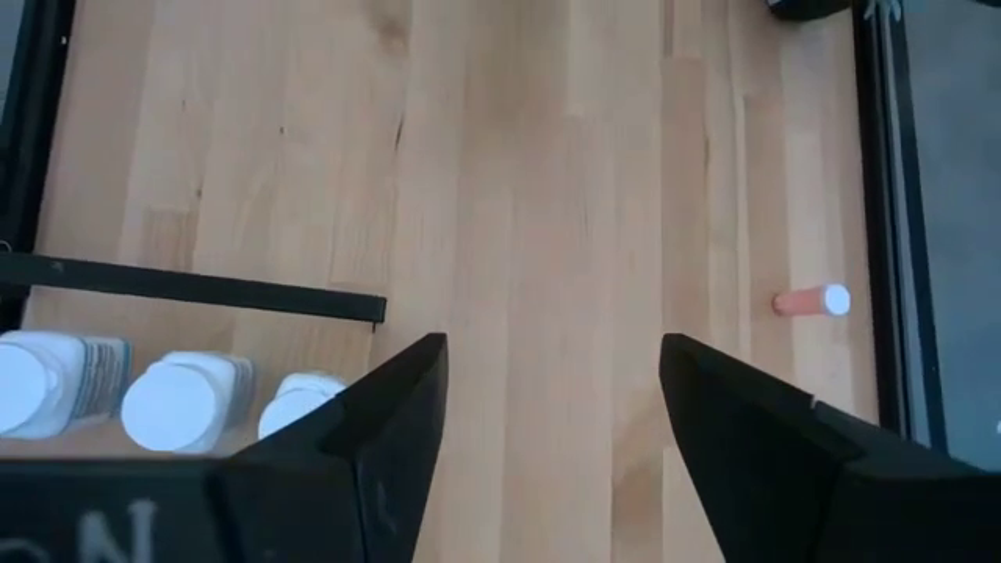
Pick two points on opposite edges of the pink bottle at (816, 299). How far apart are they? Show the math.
Actual size ≈ 6.3 cm
Endpoints: (773, 301), (849, 299)
Size in pixels = √((849 - 773)² + (301 - 299)²) = 76 px
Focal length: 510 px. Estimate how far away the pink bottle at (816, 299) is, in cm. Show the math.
Distance from the camera = focal length · actual size / size in pixels = 510 · 6.3 / 76 = 42.3 cm
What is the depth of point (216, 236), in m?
0.365
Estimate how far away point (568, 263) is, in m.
0.434
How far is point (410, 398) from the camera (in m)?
0.082
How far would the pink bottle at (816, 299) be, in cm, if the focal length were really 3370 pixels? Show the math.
Distance from the camera = focal length · actual size / size in pixels = 3370 · 6.3 / 76 = 279.4 cm
